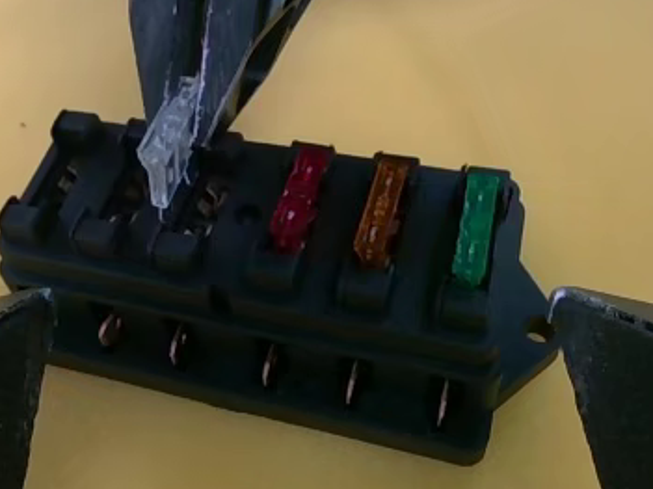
[INFO] the red fuse located at column 302, row 192 depth value: 5.2 in
[INFO] the orange-brown fuse located at column 386, row 207 camera distance: 5.1 in
[INFO] further back: the green fuse located at column 482, row 220 or the spot at pixel column 620, row 344: The green fuse located at column 482, row 220
[INFO] depth of the black fuse box located at column 270, row 320: 5.1 in
[INFO] the spot at pixel column 443, row 303 distance from viewpoint: 4.8 in
[INFO] the spot at pixel column 428, row 25 rearward offset from the spot at pixel column 118, row 374: 2.5 in
[INFO] camera-to-spot at pixel column 259, row 473 distance: 5.3 in
[INFO] viewer distance to the spot at pixel column 464, row 95: 7.5 in
